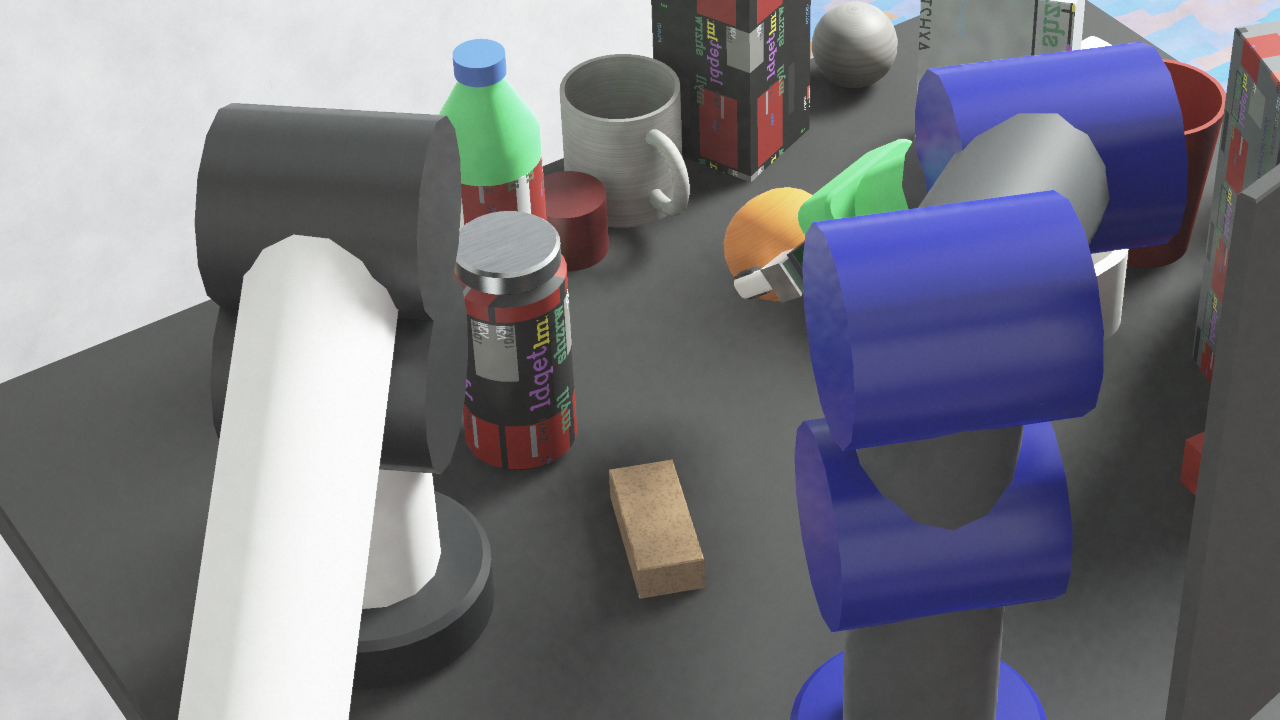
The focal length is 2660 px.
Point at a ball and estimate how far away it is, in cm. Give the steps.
Position in the image: (854, 44)
Edge pixels: (812, 45), (896, 45)
Size in pixels = 896 − 812 = 84 px
Actual size ≈ 5.5 cm
Depth = focal length × actual size / size in pixels = 2660 × 5.5 / 84 = 174.2 cm
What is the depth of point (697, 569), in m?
1.407
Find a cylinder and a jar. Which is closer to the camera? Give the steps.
Cylinder: pixel (578, 217), depth ≈ 160.7 cm
Jar: pixel (516, 341), depth ≈ 142.7 cm
Comparison: 142.7 < 160.7
Answer: jar
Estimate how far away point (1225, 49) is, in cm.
320.5
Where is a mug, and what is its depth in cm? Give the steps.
Position in the image: (630, 145)
Edge pixels: (615, 54), (631, 226)
Size in pixels = √((631 − 615)² + (226 − 54)²) = 173 px
Actual size ≈ 10.9 cm
Depth = focal length × actual size / size in pixels = 2660 × 10.9 / 173 = 167.6 cm
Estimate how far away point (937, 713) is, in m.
1.235
